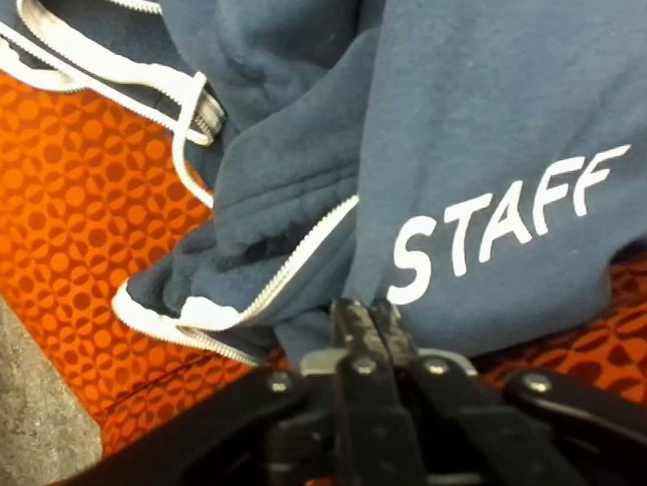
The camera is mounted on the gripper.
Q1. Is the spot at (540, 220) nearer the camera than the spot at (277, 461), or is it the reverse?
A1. The closer one is the spot at (277, 461).

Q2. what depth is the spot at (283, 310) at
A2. 19.5 cm.

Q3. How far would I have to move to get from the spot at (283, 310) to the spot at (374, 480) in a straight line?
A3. About 11.0 cm, straight-line.

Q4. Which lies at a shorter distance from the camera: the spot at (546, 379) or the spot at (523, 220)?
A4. The spot at (546, 379), I think.

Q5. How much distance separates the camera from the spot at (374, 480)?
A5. Estimated at 8.7 cm.

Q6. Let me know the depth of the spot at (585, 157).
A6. 18.9 cm from the camera.

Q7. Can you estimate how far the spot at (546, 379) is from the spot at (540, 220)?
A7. Roughly 7.8 cm.

